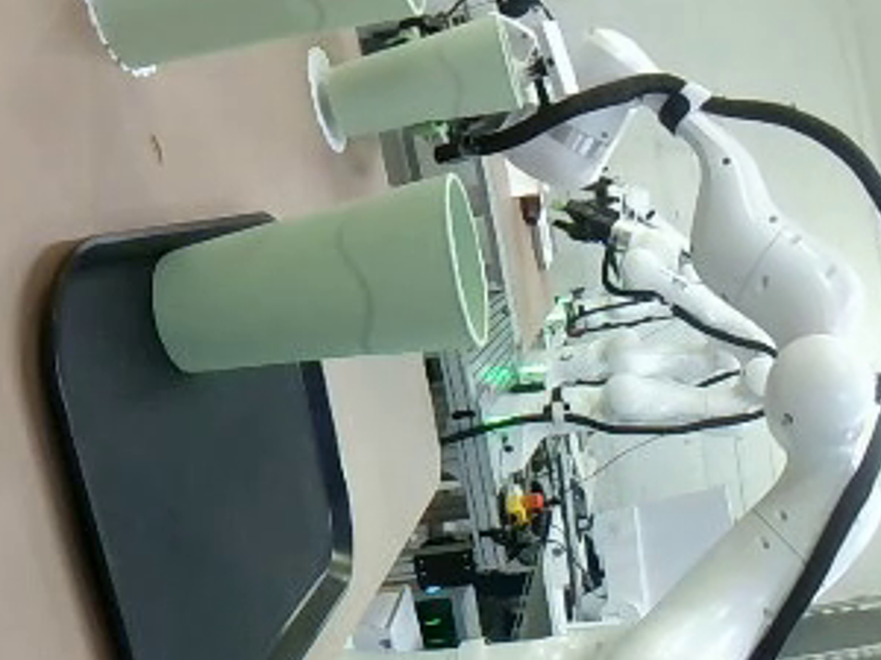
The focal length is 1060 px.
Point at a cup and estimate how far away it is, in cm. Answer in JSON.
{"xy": [386, 271], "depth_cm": 48.2}
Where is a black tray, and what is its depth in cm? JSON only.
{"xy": [209, 488], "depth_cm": 56.9}
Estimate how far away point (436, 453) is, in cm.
113.1
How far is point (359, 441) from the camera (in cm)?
87.2
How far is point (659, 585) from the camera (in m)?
2.616
